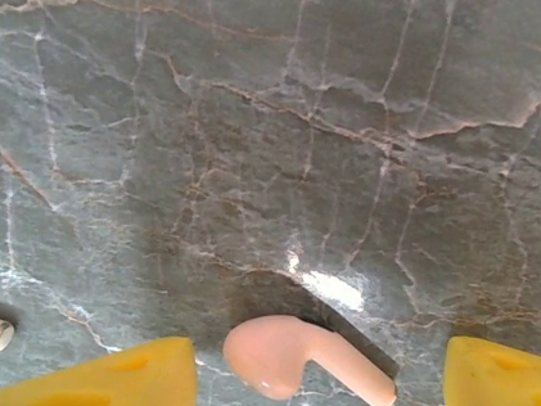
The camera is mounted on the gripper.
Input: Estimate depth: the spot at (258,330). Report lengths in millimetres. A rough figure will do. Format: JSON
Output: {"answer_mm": 95}
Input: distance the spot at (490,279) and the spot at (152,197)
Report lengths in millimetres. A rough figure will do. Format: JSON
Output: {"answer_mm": 60}
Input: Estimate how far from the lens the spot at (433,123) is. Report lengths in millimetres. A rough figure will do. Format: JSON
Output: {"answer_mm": 74}
